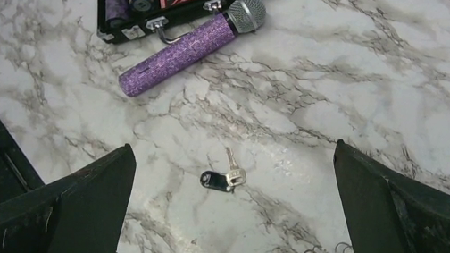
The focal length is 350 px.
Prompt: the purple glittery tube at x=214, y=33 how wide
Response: 3.9 cm

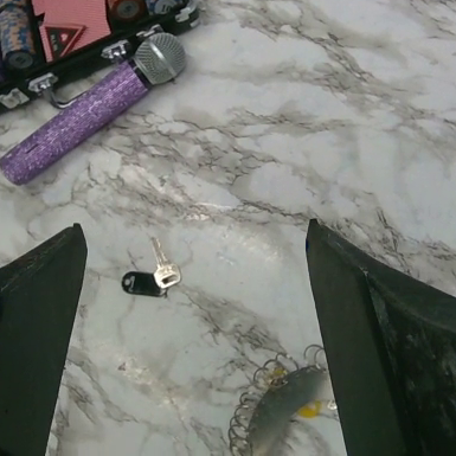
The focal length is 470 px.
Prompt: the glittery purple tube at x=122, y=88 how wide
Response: 3.8 cm

